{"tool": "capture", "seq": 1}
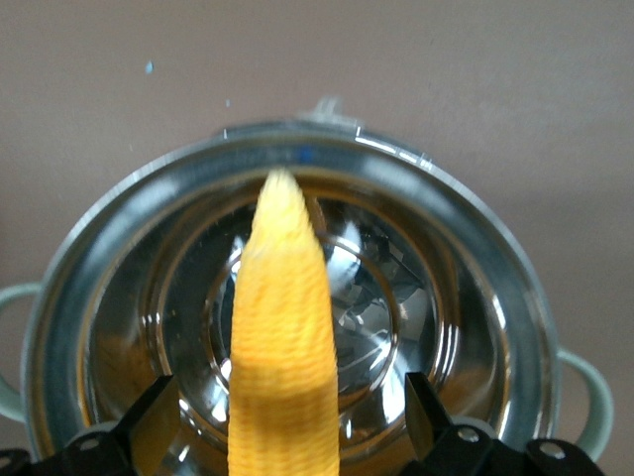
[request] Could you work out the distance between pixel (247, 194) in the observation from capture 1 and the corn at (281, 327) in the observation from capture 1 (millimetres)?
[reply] 75 mm
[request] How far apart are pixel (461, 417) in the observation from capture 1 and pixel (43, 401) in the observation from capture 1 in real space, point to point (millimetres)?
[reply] approx 172 mm
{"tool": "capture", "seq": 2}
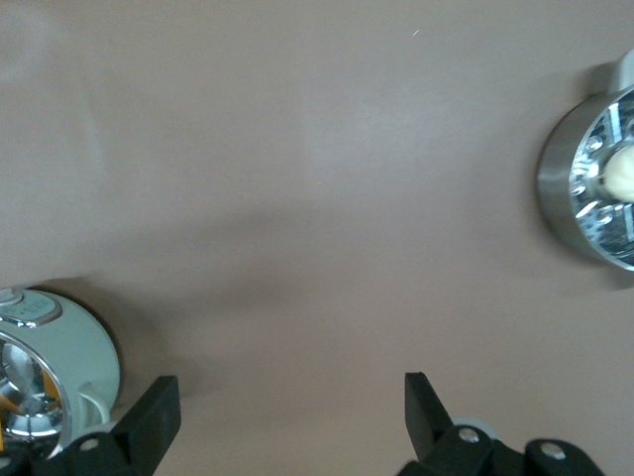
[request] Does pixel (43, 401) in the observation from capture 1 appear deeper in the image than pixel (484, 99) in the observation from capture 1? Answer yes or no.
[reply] No.
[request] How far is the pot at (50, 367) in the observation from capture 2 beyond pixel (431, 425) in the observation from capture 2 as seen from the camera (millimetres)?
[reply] 332 mm farther.
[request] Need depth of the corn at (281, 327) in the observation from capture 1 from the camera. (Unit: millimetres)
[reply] Approximately 182 mm.
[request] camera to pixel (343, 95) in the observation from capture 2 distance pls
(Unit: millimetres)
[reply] Pixel (343, 95) in the observation from capture 2 sits about 516 mm away.
